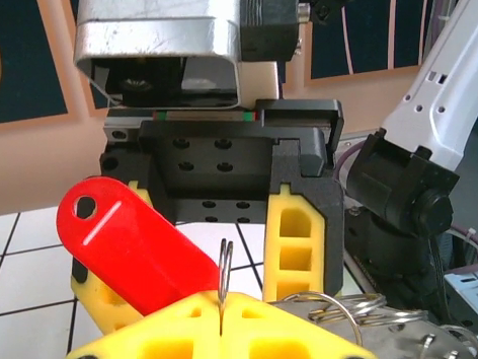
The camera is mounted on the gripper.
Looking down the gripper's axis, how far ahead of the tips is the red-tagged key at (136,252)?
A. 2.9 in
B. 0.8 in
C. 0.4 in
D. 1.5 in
B
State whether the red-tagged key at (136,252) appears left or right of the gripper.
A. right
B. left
B
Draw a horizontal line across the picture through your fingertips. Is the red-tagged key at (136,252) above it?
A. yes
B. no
A
